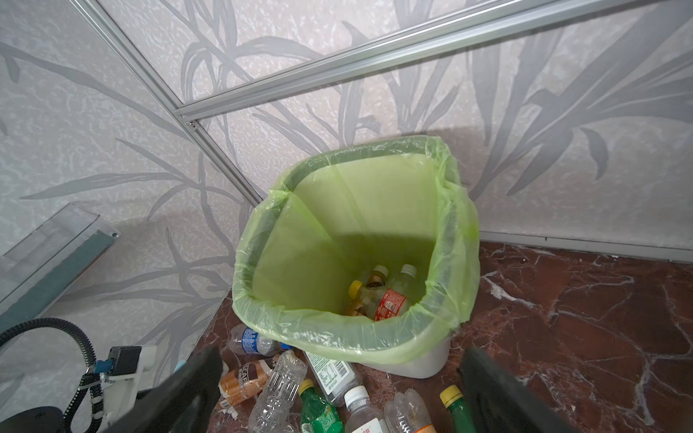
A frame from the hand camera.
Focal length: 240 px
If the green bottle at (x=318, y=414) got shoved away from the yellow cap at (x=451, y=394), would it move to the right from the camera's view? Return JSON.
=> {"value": "no"}
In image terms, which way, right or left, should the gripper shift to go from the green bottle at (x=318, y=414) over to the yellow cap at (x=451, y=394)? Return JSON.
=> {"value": "right"}
